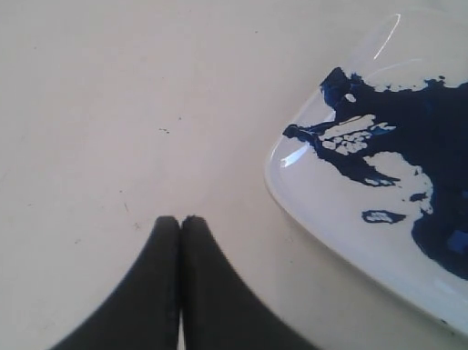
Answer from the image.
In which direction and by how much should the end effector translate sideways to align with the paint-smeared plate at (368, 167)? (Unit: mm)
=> My estimate is 119 mm right.
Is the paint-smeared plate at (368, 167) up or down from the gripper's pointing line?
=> Move the gripper down.
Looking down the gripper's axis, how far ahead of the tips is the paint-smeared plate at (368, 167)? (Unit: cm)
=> About 15.5 cm, forward only.
